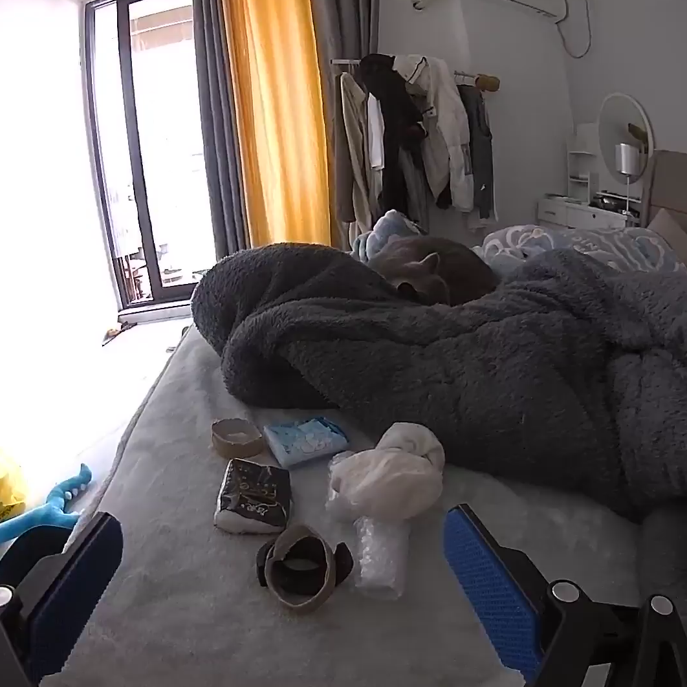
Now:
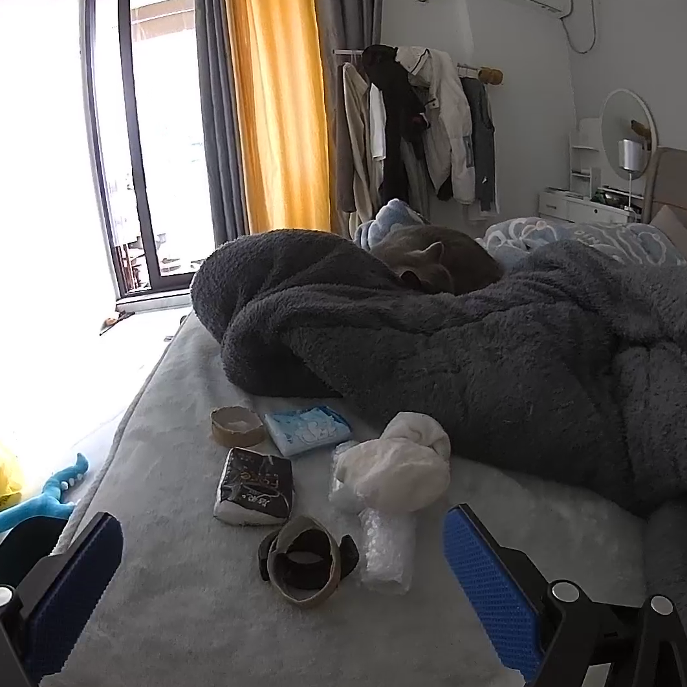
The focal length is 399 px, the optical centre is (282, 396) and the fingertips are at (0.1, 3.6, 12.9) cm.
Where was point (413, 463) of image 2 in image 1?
[406, 473]
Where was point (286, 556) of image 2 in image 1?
[283, 563]
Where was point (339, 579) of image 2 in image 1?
[334, 585]
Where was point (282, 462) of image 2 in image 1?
[280, 473]
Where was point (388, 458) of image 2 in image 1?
[381, 468]
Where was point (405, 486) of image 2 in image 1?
[398, 495]
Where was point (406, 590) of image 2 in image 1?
[399, 595]
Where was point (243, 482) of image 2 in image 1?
[242, 492]
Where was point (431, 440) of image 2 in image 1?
[425, 450]
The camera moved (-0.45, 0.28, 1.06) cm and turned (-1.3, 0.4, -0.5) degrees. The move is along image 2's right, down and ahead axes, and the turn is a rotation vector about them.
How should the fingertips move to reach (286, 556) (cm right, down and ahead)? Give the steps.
Same point in image 1: (283, 563)
Lens distortion: small
Without the rotation = (283, 563) rotated by (1.3, -0.4, 0.5) degrees = (279, 552)
Parallax in x = 279 - 286 = -7 px, too small to triangulate
Depth by eye ≈ 25.0 cm
Right of the camera ≈ 0.3 cm
Down from the camera ≈ 10.7 cm
From the fingertips = (right, down, depth) - fingertips = (0.3, 10.7, 25.0) - (0.1, 3.6, 12.9) = (0.2, 7.1, 12.1) cm
Between the fingers? no
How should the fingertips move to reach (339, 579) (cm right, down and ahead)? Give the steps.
Same point in image 1: (334, 585)
Lens distortion: significant, but it mostly cancels in the depth
Without the rotation = (334, 585) rotated by (1.3, -0.4, 0.5) degrees = (329, 574)
Parallax in x = 329 - 339 = -10 px
Pixels from centre = 329 - 282 = 47 px
Depth = (focal length × move right - pixels from centre × move ahead) / parallax = (399 × (-0.45) - 47 × 1.06) / (-10) = (-179.55 - 49.82) / (-10) = -229.37 / (-10) = 22.9 cm
Right of the camera ≈ 3.6 cm
Down from the camera ≈ 11.5 cm
From the fingertips = (right, down, depth) - fingertips = (3.6, 11.5, 22.9) - (0.1, 3.6, 12.9) = (3.5, 7.9, 10.0) cm
Between the fingers? no
